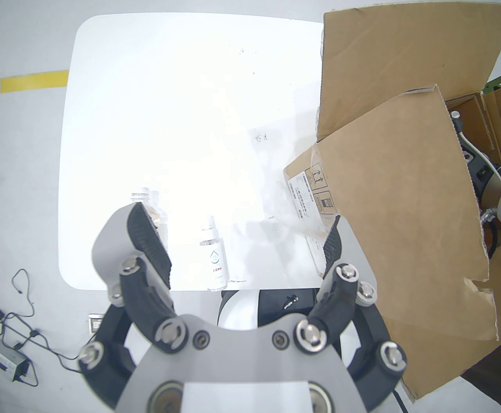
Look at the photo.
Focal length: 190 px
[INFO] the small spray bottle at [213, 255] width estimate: 4 cm
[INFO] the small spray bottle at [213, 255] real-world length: 12 cm
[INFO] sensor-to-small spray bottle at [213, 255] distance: 34 cm
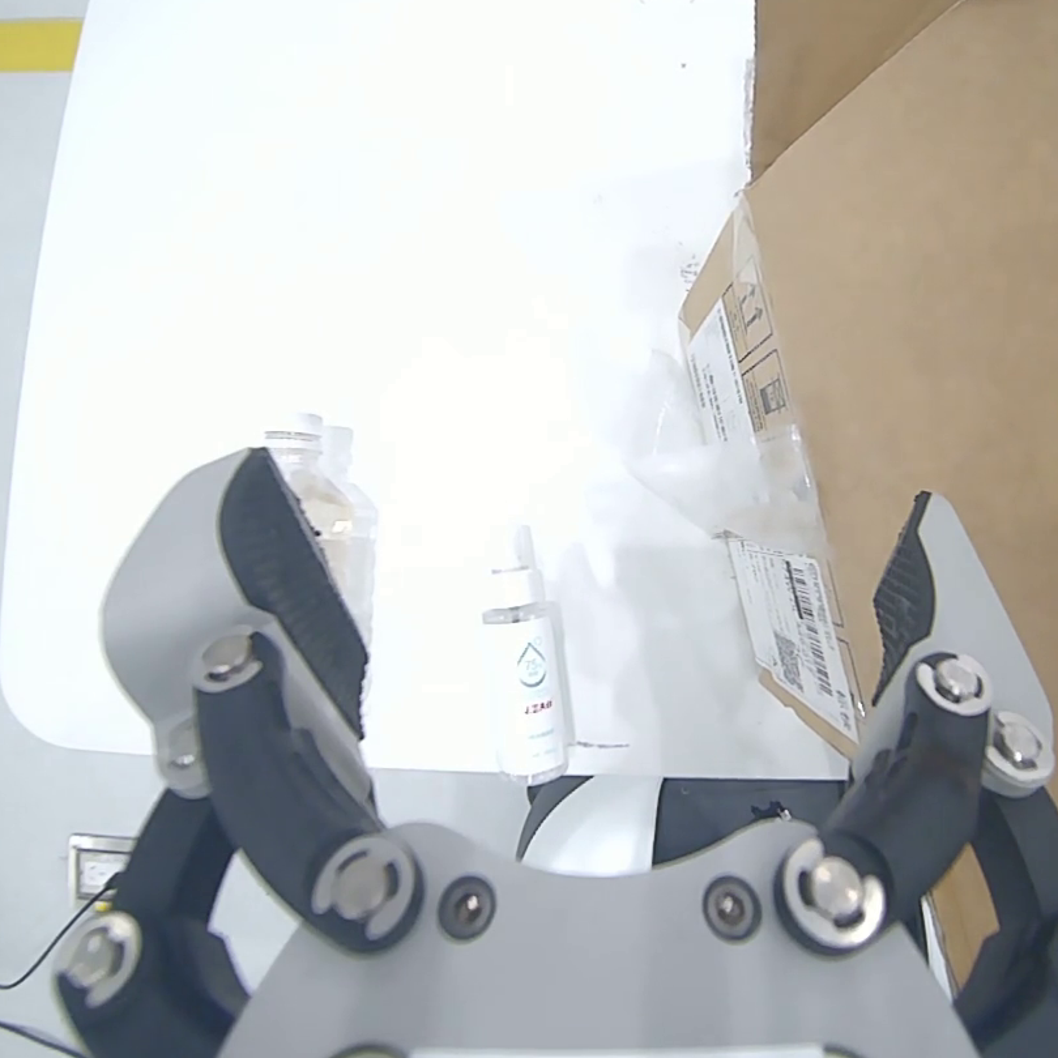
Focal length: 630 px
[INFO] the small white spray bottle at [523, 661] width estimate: 4 cm
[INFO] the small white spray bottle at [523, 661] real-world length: 14 cm
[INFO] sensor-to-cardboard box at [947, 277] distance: 18 cm
